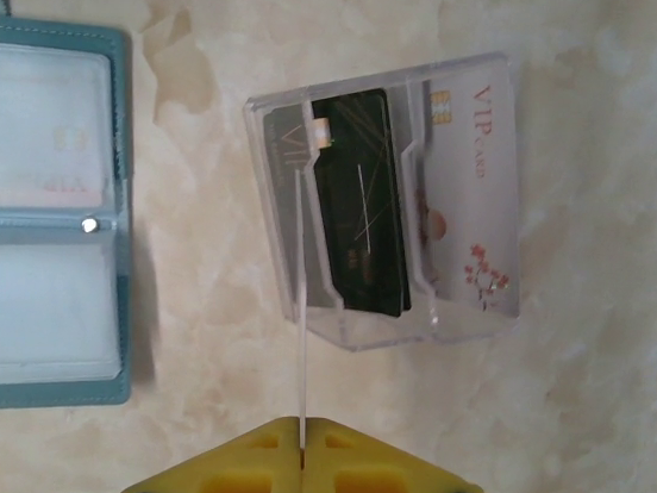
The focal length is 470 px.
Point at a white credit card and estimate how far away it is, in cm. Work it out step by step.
Position in the image: (17, 129)
Edge pixels: (16, 45), (16, 206)
Size in pixels = 206 - 45 = 161 px
Actual size ≈ 6.0 cm
Distance = focal length × actual size / size in pixels = 470 × 6.0 / 161 = 17.5 cm
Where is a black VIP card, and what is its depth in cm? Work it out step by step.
Position in the image: (355, 170)
Edge pixels: (345, 96), (374, 310)
Size in pixels = √((374 - 345)² + (310 - 96)²) = 216 px
Actual size ≈ 8.5 cm
Distance = focal length × actual size / size in pixels = 470 × 8.5 / 216 = 18.5 cm
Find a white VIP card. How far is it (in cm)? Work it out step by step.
Position in the image: (469, 178)
Edge pixels: (465, 71), (469, 304)
Size in pixels = √((469 - 465)² + (304 - 71)²) = 233 px
Actual size ≈ 8.9 cm
Distance = focal length × actual size / size in pixels = 470 × 8.9 / 233 = 18.0 cm
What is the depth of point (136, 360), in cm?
22.2
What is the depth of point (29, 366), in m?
0.196
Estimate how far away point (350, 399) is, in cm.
25.1
